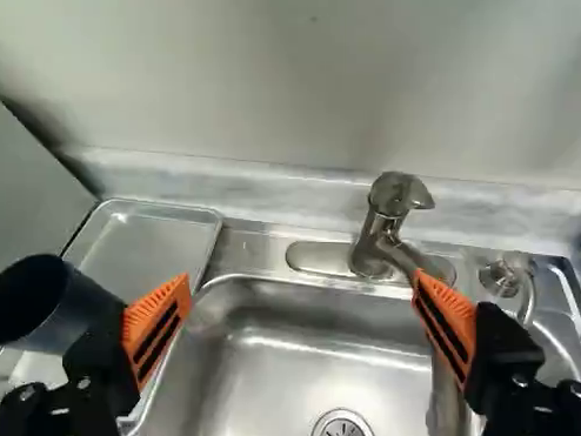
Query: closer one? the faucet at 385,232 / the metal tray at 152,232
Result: the faucet
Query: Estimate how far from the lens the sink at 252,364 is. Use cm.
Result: around 56 cm
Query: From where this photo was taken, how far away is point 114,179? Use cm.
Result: around 51 cm
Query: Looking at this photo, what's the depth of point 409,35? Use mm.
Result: around 267 mm
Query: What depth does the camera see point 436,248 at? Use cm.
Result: around 45 cm
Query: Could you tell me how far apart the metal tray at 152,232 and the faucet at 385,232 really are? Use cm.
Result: around 40 cm
